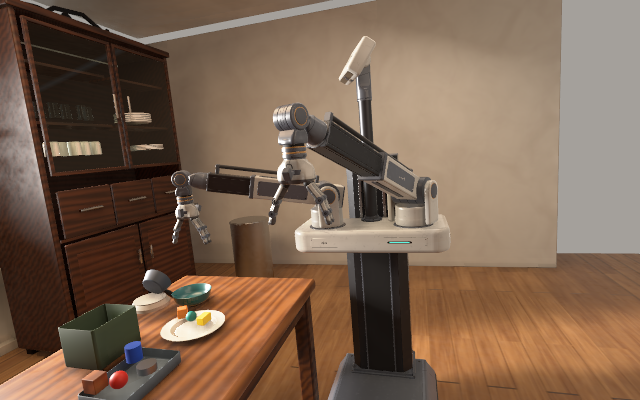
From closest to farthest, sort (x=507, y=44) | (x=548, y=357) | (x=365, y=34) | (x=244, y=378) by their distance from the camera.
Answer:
1. (x=244, y=378)
2. (x=548, y=357)
3. (x=507, y=44)
4. (x=365, y=34)

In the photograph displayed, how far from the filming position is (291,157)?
2.665 feet

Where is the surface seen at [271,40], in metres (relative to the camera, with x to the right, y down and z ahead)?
(-0.518, -1.703, 3.729)

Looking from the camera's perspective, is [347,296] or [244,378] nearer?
[244,378]

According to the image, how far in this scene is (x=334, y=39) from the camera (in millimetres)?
3558

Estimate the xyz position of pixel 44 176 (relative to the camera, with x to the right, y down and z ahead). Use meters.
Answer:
(-1.752, -0.149, 2.221)

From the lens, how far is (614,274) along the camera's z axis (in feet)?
10.236

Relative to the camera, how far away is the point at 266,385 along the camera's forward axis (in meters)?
2.013

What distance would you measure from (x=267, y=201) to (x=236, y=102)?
1.174 m

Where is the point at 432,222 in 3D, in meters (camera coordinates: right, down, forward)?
(0.410, 0.082, 1.273)

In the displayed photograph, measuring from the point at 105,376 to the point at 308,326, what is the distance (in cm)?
87.0

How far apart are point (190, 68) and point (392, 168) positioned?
366.9 cm

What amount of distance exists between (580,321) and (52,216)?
11.840ft

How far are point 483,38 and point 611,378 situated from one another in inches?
109.67

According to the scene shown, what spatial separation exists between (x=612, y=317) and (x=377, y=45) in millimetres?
2953

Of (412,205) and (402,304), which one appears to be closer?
(412,205)

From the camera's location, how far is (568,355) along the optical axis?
2.062m

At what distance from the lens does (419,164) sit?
3.540 meters

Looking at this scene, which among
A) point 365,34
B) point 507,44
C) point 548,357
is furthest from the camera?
point 365,34

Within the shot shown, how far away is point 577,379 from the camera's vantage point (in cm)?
186.1

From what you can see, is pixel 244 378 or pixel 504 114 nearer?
pixel 244 378

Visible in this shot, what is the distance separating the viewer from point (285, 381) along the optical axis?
203.5cm

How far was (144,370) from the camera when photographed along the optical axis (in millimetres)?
944
